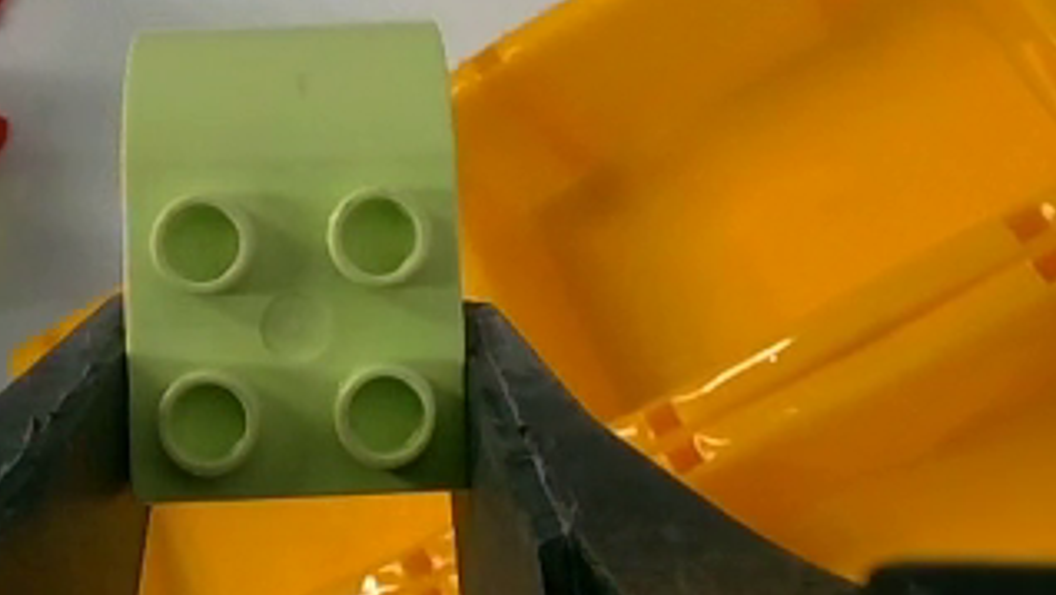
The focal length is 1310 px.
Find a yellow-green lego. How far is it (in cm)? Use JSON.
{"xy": [293, 157], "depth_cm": 12.5}
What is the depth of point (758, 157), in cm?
38.4
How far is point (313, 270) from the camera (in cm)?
12.4
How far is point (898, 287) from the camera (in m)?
0.281
